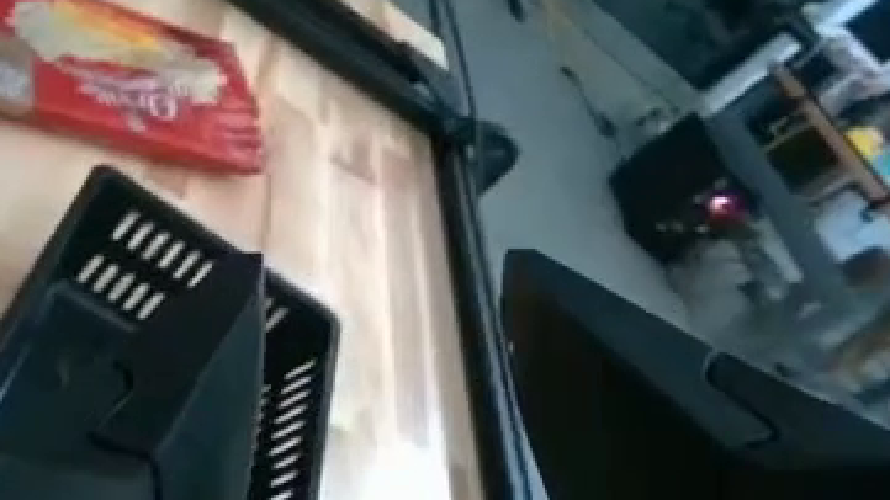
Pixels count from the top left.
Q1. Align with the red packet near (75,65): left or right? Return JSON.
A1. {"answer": "left"}

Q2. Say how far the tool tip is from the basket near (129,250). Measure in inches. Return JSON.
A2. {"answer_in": 8.3}

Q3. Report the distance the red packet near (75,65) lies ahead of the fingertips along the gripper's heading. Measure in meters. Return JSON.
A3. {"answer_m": 0.271}

